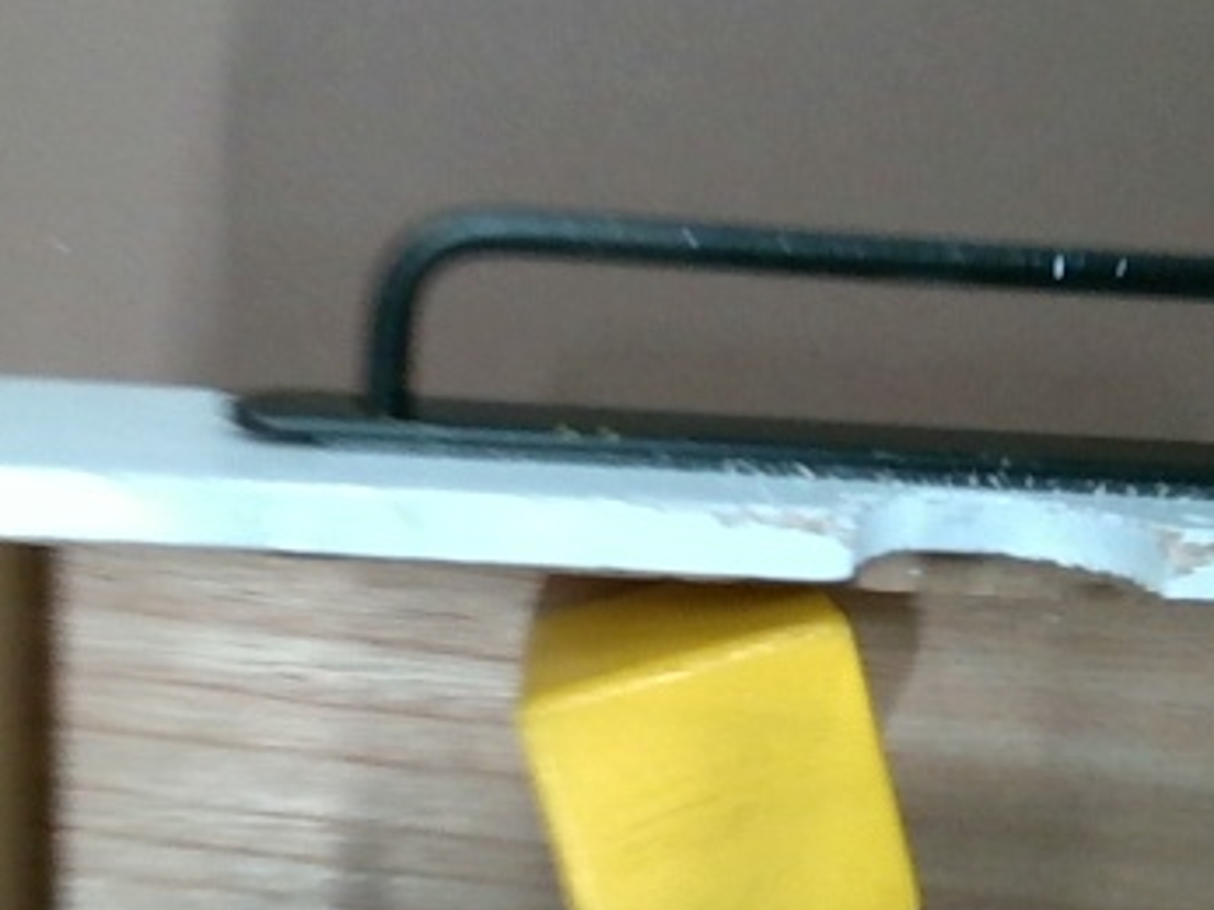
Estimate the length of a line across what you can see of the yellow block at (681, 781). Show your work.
Actual size ≈ 4.9 cm
Opposite edges: (548, 818), (875, 728)
Apparent size = sqrt((875 - 548)^2 + (818 - 728)^2) = 339 px
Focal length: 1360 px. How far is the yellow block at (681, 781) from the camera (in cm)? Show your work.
Distance = focal length * actual size / apparent size = 1360 * 4.9 / 339 = 19.7 cm
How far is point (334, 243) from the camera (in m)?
0.35
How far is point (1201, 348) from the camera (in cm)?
36.3
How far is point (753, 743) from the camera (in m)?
0.20
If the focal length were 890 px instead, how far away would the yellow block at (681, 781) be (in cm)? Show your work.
Distance = focal length * actual size / apparent size = 890 * 4.9 / 339 = 12.9 cm
